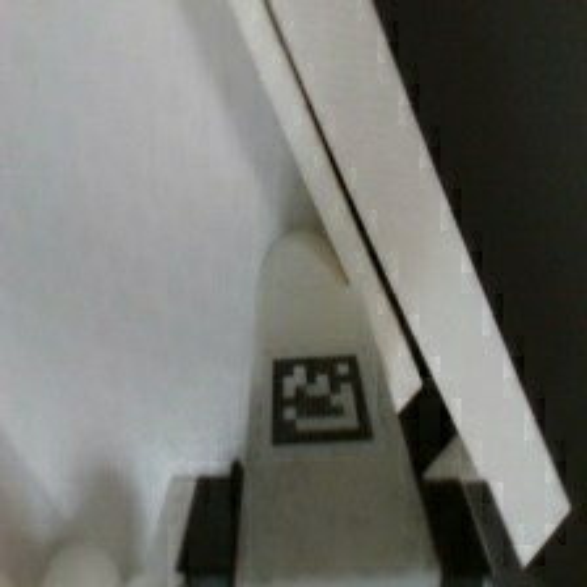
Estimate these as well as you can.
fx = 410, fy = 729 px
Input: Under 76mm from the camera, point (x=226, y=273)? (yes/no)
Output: No
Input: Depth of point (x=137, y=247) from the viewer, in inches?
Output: About 5.7in
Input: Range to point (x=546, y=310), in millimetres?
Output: About 162mm
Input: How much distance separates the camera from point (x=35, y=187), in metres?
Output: About 0.140m
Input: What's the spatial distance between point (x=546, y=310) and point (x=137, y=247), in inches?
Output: About 6.1in
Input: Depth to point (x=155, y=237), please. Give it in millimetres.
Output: About 145mm
